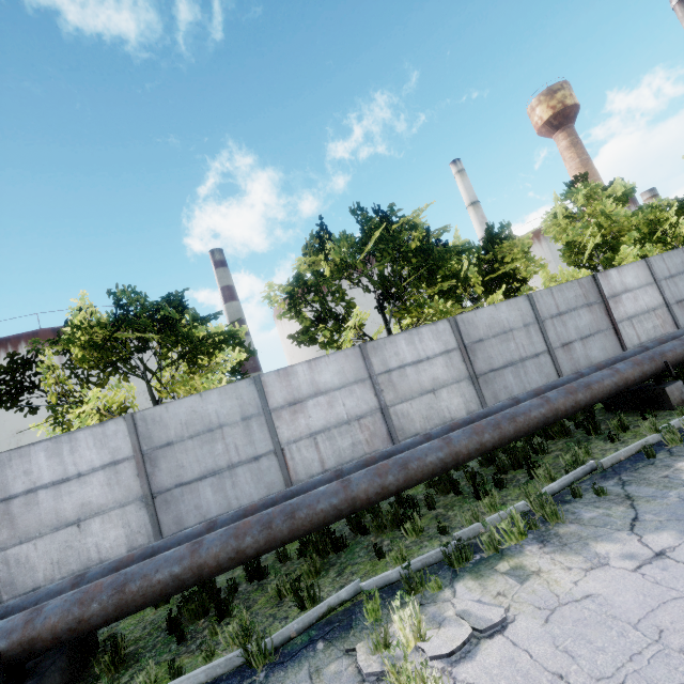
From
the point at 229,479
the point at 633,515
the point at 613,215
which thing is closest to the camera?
the point at 633,515

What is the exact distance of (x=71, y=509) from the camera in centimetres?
708

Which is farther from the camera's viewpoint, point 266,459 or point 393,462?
point 266,459

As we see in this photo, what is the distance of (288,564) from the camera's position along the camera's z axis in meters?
6.34

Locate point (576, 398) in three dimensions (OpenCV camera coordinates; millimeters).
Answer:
(4764, 1139, 6945)

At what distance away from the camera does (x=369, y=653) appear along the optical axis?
3.49m

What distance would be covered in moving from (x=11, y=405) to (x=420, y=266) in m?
13.1

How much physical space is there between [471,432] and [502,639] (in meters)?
3.43

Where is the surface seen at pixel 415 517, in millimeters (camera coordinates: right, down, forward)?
(1242, 2982, 5801)

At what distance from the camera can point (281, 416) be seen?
847cm

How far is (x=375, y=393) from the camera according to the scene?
9.16 m

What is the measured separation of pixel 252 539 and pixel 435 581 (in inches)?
103

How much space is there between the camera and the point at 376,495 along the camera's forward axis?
5.62 metres

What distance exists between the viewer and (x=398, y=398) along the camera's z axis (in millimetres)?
9273

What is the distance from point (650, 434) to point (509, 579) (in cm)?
445

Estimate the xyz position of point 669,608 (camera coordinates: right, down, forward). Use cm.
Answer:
(287, 233, 299)

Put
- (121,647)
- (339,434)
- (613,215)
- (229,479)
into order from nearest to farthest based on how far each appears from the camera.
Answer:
(121,647) → (229,479) → (339,434) → (613,215)

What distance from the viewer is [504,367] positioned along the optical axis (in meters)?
10.2

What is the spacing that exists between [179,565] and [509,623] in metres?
4.21

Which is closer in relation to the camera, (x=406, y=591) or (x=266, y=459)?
(x=406, y=591)

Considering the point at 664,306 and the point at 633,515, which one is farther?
the point at 664,306

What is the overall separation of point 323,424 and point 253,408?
69.7 inches

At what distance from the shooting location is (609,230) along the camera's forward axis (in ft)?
49.7
